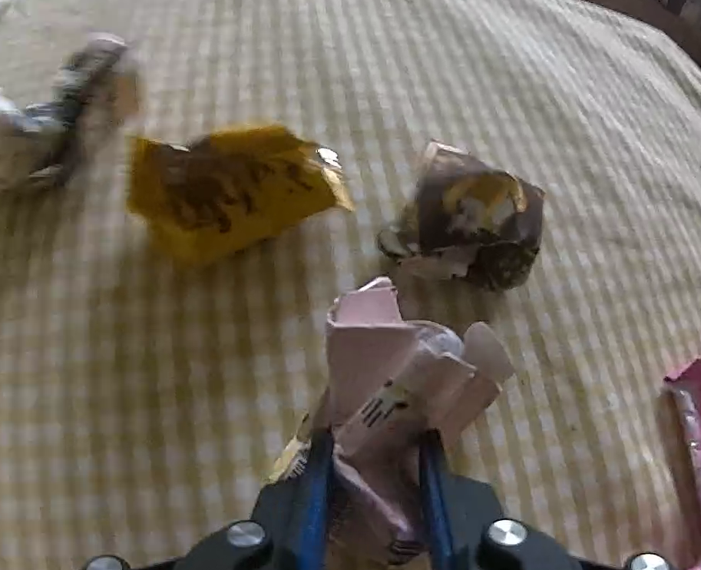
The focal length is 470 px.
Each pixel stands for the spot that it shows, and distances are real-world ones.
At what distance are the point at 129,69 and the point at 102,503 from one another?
0.480ft

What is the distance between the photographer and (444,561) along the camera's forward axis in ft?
0.226

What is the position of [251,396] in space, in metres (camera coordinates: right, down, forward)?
(-0.030, 0.033, 0.138)

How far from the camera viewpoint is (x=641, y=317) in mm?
175

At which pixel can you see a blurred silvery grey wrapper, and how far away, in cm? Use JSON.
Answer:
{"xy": [45, 120], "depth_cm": 13.4}

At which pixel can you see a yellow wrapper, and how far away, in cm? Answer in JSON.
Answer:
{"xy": [228, 189], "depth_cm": 14.5}

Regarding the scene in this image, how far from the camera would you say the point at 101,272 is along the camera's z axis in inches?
5.81

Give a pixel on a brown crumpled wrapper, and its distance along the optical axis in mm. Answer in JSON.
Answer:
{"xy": [467, 212], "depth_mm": 137}

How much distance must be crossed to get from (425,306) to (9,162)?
159 mm

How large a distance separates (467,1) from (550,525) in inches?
11.68

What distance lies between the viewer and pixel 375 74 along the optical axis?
8.33 inches

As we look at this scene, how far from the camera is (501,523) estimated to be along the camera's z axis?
7.4cm

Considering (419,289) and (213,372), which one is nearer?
(213,372)

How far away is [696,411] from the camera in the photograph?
0.499ft

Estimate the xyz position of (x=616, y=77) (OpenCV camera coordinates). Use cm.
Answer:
(17.6, -14.6, 26.2)

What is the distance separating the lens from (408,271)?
162mm

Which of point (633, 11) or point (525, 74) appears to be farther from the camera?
point (633, 11)

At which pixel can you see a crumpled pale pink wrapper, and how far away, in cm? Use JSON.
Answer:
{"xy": [390, 397], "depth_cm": 10.2}

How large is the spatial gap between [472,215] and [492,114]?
0.346 ft

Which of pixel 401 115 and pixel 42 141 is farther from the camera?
pixel 401 115

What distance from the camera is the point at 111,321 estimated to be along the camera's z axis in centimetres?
14.1
